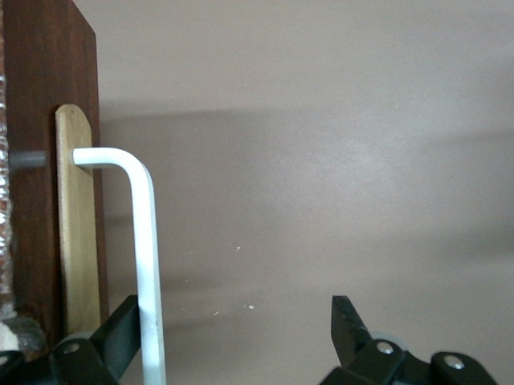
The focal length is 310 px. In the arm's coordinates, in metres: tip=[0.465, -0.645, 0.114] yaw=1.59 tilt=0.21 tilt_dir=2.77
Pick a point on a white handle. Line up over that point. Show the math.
White handle: at (148, 265)
Spot straight below the gripper: (238, 276)
Offset right in the image: about -0.040 m
Offset up in the image: about 0.030 m
Image right, in the arm's axes = (cos(yaw), sin(yaw)) = (cos(1.59), sin(1.59)) = (-0.019, 1.000)
Image up, in the arm's axes = (-sin(yaw), cos(yaw)) = (-1.000, -0.019)
Move = offset right * image right + offset up * image up = -0.040 * (-0.019, 1.000) + 0.030 * (-1.000, -0.019) = (-0.029, -0.041) m
New position = tip + move = (0.465, -0.645) + (-0.029, -0.041) = (0.436, -0.686) m
Distance to move = sqrt((-0.029)^2 + (-0.041)^2) = 0.050 m
Lined up to begin with (within 0.02 m)? 0.050 >= 0.02, so no
